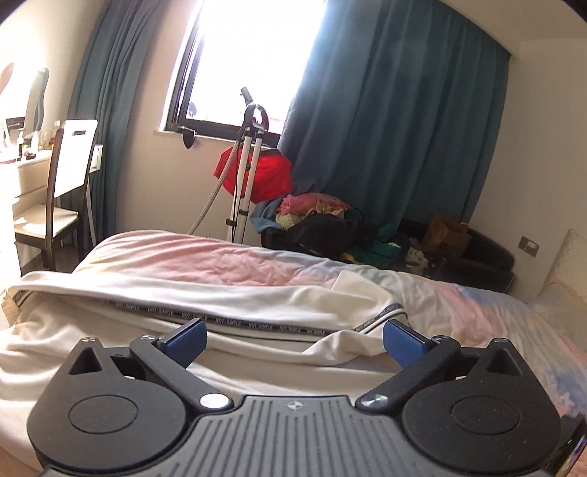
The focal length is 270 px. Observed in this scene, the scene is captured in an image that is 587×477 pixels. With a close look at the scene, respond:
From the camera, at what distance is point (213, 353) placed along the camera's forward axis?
0.37 meters

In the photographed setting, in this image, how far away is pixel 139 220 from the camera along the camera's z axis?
169.2cm

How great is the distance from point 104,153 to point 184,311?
1.65 m

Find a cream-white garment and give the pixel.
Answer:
(235, 305)

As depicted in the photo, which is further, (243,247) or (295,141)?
(295,141)

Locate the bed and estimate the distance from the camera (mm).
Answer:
(228,261), 646 mm

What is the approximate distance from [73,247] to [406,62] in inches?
104.43

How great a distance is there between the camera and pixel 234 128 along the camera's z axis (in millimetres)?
1618

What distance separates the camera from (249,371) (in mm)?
361

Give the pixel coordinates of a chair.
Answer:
(62, 191)

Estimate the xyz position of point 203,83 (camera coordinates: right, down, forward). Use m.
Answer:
(-0.629, -1.172, 1.511)

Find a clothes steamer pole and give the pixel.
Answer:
(246,173)

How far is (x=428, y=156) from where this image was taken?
1686 mm

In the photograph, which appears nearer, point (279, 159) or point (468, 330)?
point (468, 330)

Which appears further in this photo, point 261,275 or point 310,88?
point 310,88

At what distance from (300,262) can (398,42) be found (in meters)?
1.67

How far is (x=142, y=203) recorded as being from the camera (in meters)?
1.65

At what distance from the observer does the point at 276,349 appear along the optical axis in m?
0.39

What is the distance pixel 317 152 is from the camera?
157.1 cm

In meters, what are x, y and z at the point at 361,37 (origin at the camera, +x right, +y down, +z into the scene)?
(0.412, -1.380, 1.277)

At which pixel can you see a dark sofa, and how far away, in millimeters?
[477,250], 1669 millimeters

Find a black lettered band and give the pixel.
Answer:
(257, 323)

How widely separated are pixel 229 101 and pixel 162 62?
569 millimetres
